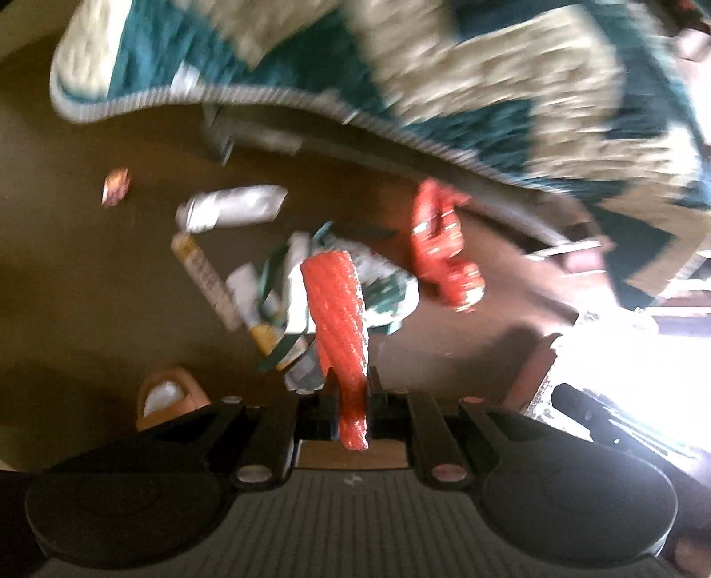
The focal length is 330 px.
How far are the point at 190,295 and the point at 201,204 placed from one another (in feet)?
0.431

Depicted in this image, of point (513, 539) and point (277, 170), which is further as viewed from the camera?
point (277, 170)

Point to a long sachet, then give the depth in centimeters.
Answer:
(204, 280), 43.5 centimeters

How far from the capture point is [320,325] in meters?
0.134

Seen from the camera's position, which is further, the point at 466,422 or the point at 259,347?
the point at 259,347

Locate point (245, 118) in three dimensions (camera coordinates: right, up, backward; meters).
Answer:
(-0.124, 0.204, -0.326)

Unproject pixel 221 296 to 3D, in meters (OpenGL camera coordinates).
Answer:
(-0.185, 0.000, -0.438)

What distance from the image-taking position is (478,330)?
549 mm

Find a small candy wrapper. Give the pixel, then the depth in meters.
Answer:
(117, 185), 0.384 meters

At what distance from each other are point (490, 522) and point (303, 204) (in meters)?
0.477

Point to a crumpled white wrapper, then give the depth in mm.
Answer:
(231, 209), 445 mm

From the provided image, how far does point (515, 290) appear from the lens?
57.3 cm

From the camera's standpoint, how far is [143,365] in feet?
1.312

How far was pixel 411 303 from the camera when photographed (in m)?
0.466

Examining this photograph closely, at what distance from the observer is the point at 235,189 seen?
44.8 cm

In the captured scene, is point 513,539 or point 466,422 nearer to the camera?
point 513,539

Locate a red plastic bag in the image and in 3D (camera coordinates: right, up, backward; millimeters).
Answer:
(440,249), at (134, 73, -502)

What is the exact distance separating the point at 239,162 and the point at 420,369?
1.408 ft

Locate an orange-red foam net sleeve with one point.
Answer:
(337,307)

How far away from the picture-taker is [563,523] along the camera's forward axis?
39mm

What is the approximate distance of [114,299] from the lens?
0.394m

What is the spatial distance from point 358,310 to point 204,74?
21.6 cm
